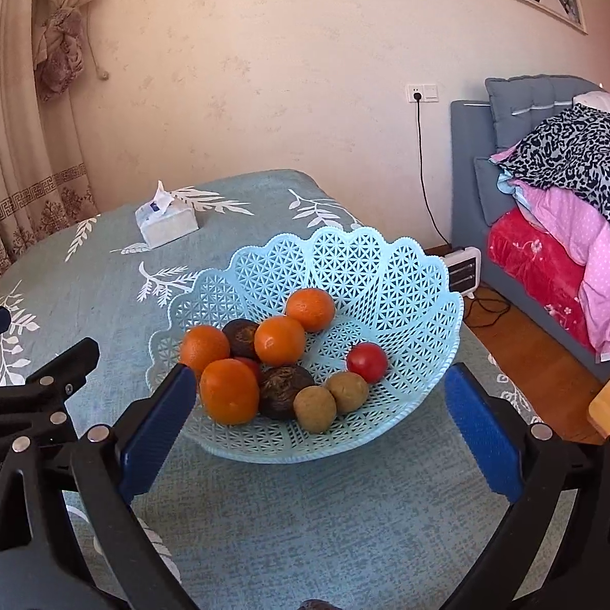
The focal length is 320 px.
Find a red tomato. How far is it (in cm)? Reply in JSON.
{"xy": [367, 359], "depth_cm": 19.5}
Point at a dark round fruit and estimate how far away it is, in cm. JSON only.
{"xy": [282, 384], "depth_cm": 18.7}
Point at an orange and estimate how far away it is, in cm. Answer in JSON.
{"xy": [230, 393], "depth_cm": 16.8}
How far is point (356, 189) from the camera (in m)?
1.40
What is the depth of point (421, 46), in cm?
112.1
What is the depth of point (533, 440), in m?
0.06
